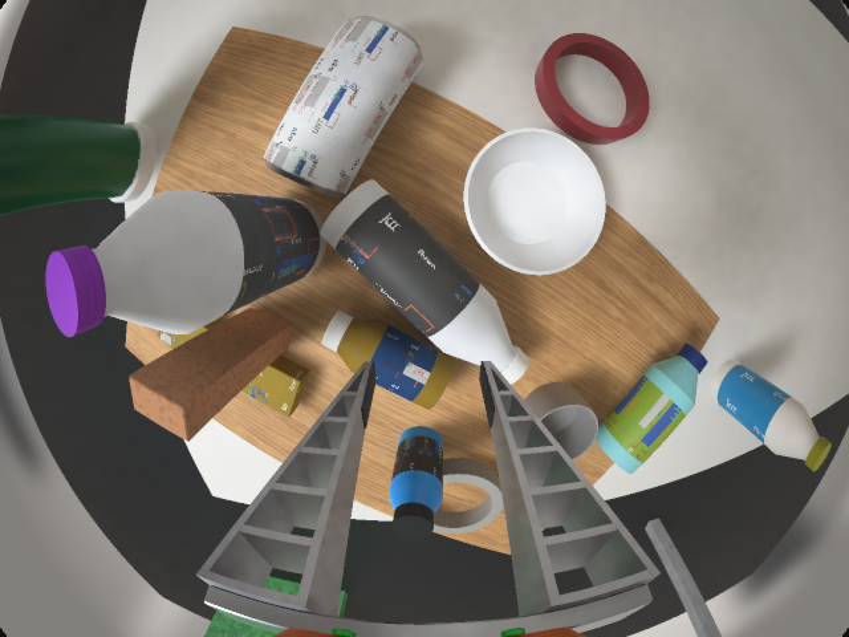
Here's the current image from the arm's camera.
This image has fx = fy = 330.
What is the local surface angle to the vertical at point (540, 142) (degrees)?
28
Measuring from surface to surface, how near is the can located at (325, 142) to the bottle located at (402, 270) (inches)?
0.3
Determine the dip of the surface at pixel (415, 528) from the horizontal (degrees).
0
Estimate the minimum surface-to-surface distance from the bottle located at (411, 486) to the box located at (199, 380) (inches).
5.2
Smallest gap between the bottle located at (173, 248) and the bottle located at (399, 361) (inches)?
1.5
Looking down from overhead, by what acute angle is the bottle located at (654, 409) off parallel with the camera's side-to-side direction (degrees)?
56
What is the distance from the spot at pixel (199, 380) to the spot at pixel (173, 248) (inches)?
3.5
